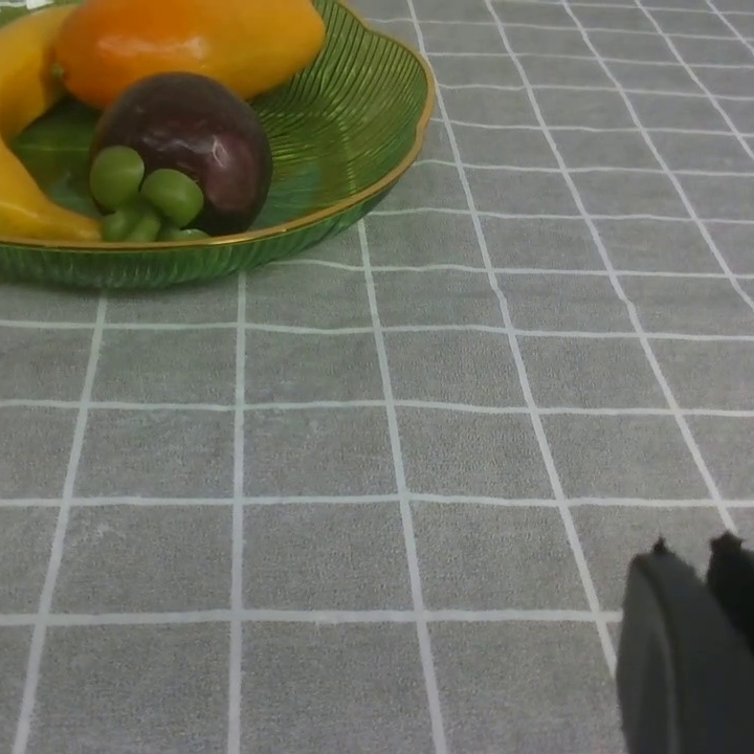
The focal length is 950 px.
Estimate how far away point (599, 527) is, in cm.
27.4
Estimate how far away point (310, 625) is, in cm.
24.3
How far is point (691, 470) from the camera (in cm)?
29.3
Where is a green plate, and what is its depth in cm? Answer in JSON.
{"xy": [344, 116], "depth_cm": 41.7}
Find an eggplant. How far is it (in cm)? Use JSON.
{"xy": [195, 134], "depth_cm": 31.6}
